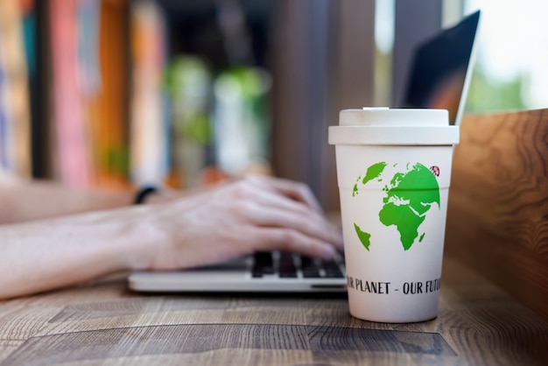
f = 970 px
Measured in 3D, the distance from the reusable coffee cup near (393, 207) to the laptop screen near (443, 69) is 289 millimeters.
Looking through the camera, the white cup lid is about 629 millimeters away.
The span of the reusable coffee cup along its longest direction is 141 millimeters.
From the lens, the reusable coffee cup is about 637 millimeters away.
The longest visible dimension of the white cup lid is 84 millimeters.
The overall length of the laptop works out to 357 millimeters.
